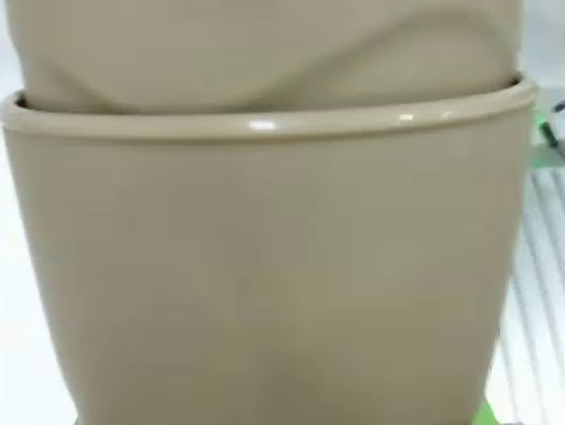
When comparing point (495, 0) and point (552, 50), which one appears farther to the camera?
point (552, 50)

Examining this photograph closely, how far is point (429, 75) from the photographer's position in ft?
0.209

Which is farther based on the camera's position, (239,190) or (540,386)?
(540,386)

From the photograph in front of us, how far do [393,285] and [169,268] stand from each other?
25 millimetres

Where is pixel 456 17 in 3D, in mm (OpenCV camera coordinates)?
(19, -21, 63)

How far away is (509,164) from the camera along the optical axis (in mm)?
72

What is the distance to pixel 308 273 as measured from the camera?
66 millimetres

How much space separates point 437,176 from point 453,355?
28 millimetres

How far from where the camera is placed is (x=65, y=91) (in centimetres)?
6.5

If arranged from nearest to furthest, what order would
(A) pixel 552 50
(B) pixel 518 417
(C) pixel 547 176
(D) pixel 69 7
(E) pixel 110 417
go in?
(D) pixel 69 7
(E) pixel 110 417
(B) pixel 518 417
(A) pixel 552 50
(C) pixel 547 176

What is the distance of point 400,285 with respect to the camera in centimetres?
7.0

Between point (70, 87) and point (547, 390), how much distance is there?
62.6 cm

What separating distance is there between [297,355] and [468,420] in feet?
0.129

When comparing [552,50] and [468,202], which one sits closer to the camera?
[468,202]

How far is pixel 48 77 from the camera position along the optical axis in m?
0.066

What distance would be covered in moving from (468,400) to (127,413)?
5.0 cm

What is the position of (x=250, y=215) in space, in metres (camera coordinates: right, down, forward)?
(-0.003, 0.000, 0.063)

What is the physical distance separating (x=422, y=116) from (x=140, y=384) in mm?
47

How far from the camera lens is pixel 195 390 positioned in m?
0.073

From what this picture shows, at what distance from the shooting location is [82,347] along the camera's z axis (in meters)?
0.078

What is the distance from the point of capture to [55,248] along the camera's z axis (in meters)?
0.073

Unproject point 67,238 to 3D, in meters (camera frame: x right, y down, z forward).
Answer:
(-0.025, 0.003, 0.071)

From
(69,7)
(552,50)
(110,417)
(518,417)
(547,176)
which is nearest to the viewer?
(69,7)
